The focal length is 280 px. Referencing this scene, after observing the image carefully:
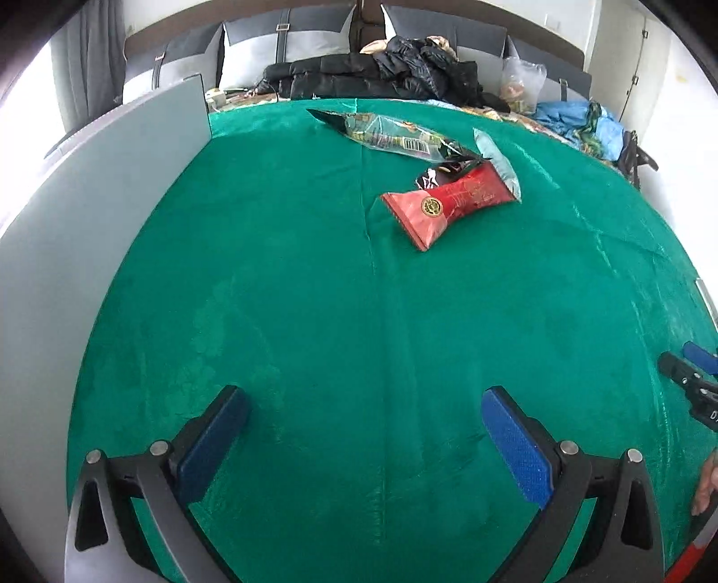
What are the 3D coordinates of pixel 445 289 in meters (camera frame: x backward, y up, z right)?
(-0.152, 0.010, 0.046)

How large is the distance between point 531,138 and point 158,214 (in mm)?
581

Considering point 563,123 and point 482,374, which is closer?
point 482,374

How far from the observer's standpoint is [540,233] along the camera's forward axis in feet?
0.642

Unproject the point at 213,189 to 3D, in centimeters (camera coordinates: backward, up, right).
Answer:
(-20.4, 10.6, -13.3)

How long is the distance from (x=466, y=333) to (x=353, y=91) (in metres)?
0.822

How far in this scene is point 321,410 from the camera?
0.111 metres

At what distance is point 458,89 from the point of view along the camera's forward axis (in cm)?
64.8

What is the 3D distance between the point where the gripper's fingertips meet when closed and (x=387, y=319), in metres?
0.032

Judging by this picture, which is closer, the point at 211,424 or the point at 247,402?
the point at 211,424

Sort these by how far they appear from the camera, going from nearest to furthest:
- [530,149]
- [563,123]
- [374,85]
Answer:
[530,149]
[374,85]
[563,123]

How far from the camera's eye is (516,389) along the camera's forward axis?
0.119 m

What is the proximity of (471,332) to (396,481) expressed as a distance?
8.3 centimetres

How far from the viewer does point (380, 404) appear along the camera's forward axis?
0.374 feet

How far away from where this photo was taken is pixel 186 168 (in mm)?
233

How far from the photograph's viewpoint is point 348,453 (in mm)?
102

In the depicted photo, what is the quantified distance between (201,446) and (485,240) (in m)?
0.201

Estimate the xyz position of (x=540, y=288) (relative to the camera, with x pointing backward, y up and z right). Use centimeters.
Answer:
(-15.9, 1.3, 12.0)

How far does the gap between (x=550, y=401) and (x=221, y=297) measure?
188 millimetres

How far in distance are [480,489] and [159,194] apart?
1.061ft

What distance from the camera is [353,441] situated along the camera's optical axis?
0.104 m

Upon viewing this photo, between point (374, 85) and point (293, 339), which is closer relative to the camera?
point (293, 339)

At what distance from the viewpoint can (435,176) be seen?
0.205m

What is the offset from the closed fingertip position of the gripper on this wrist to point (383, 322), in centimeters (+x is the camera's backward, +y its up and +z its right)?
(-0.7, 2.7, 1.0)

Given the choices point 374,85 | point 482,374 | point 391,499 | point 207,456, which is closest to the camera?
point 207,456

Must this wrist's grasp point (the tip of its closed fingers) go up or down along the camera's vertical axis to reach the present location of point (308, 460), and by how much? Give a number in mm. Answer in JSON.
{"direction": "down", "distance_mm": 28}

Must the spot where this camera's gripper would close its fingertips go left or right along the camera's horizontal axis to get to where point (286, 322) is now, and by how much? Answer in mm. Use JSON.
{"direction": "left", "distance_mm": 38}
